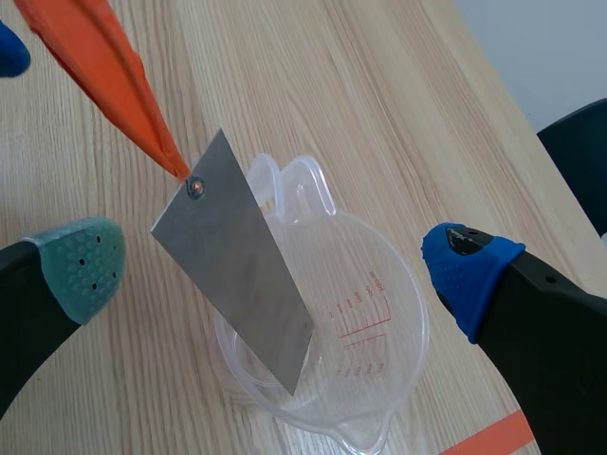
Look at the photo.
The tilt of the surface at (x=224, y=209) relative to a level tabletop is 55°.
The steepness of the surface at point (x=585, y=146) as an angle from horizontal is 73°.
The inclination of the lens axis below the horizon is 57°.
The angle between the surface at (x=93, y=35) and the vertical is 34°.
